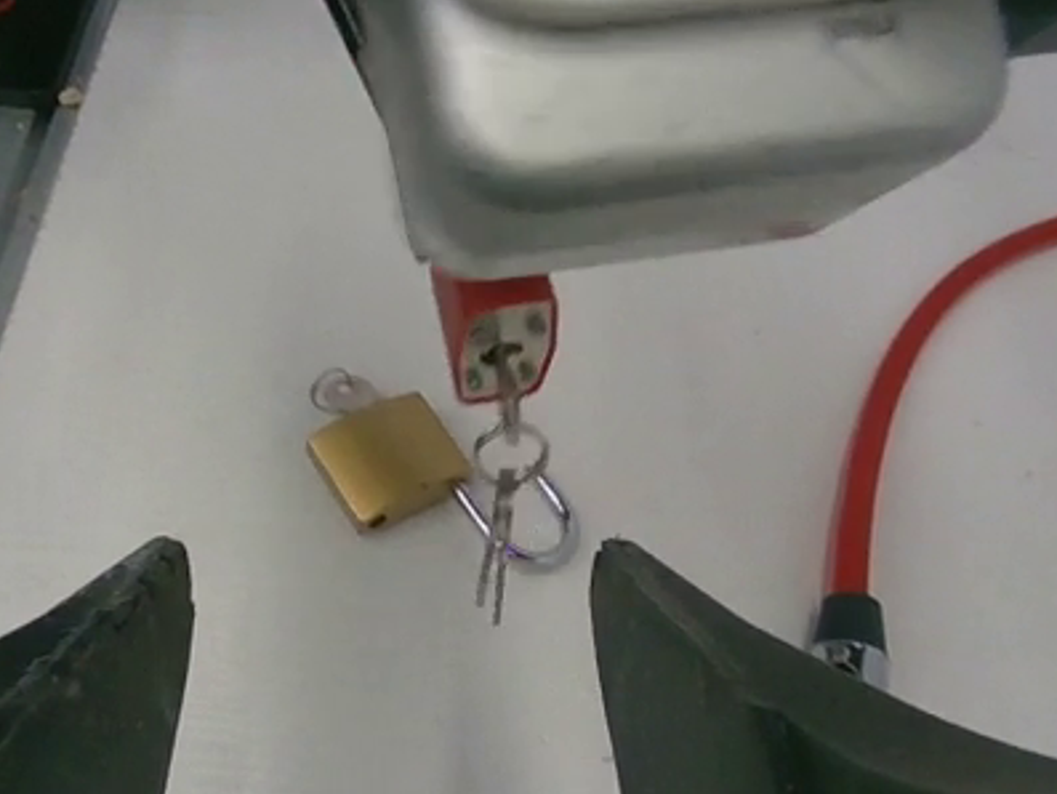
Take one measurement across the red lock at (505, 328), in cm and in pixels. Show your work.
Real size ~ 2.1 cm
Edges: (444, 338), (557, 320)
Size in the image = sqrt((557 - 444)**2 + (338 - 320)**2) = 114 px
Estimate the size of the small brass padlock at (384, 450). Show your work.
Real size ~ 4.4 cm
Edges: (358, 411), (424, 511)
Size in the image = sqrt((424 - 358)**2 + (511 - 411)**2) = 120 px
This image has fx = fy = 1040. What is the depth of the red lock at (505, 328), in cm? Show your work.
Distance from the camera = focal length * real size / size in the image = 1040 * 2.1 / 114 = 19.2 cm
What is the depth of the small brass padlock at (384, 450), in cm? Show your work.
Distance from the camera = focal length * real size / size in the image = 1040 * 4.4 / 120 = 38.1 cm
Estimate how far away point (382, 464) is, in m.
0.366
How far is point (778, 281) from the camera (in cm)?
46.0
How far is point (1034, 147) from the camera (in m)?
0.538
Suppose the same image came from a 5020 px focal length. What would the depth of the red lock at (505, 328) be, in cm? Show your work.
Distance from the camera = focal length * real size / size in the image = 5020 * 2.1 / 114 = 92.5 cm
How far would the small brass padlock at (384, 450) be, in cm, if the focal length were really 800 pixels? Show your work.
Distance from the camera = focal length * real size / size in the image = 800 * 4.4 / 120 = 29.3 cm
